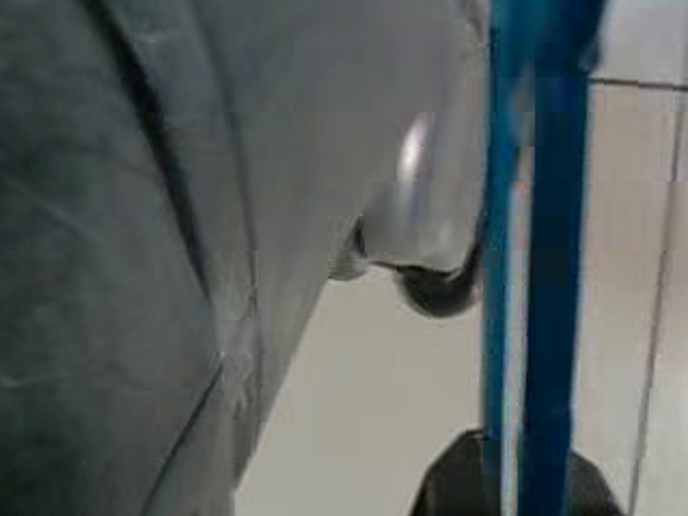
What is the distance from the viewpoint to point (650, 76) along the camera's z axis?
60.7 centimetres

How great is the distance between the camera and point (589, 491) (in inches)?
3.20

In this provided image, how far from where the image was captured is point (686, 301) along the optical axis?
610mm

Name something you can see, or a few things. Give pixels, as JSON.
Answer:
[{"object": "thin blue wire hanger", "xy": [551, 160]}]

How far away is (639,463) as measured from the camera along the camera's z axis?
2.033 ft
